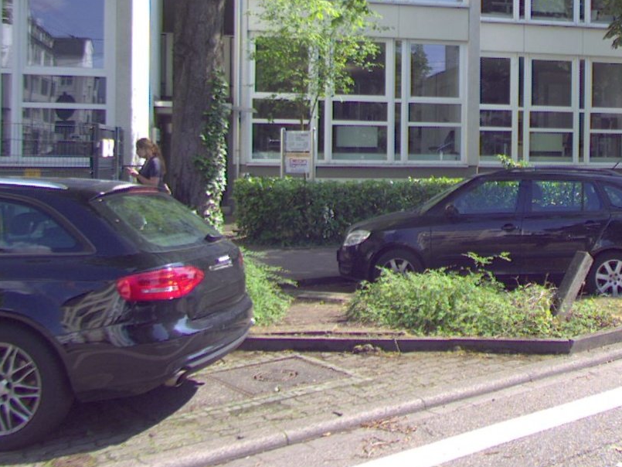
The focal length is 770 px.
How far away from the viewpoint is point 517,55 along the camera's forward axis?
19571mm

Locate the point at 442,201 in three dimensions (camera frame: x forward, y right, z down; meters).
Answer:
(8.81, 1.53, -0.35)

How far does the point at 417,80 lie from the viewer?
2189 cm

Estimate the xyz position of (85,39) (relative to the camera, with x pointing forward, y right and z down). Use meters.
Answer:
(17.57, -4.95, -4.18)

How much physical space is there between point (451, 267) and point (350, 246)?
1.25 meters

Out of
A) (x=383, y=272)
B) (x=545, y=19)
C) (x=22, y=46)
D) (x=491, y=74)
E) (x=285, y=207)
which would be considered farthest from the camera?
(x=491, y=74)

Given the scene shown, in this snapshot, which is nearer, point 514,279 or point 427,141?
point 514,279

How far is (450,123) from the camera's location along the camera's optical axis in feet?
58.9

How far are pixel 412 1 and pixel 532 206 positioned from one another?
10305mm

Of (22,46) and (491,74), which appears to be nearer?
(22,46)

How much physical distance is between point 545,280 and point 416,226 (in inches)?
62.3

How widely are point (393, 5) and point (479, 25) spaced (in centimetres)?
214

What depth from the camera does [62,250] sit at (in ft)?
14.7

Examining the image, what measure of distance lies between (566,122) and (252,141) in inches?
457

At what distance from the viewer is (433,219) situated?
8.76 meters

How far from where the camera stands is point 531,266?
846 cm

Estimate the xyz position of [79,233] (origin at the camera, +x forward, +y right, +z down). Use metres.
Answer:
(4.49, -1.26, -0.01)

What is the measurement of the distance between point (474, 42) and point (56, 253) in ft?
49.3

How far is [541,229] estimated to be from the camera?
331 inches

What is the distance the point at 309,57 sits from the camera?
1746 centimetres

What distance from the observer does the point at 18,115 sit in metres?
13.4

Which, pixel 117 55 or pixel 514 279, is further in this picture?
pixel 117 55

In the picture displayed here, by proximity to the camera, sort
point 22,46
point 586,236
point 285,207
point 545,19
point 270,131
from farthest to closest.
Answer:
point 545,19
point 270,131
point 22,46
point 285,207
point 586,236
